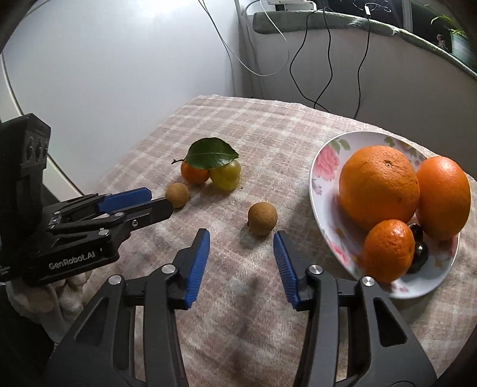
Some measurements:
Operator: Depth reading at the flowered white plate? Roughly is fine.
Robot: 16 cm.
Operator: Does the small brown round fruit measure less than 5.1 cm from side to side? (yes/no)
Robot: Yes.
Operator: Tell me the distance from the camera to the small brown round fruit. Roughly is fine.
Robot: 14 cm.
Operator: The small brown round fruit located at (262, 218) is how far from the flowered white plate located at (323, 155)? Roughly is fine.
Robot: 8 cm.
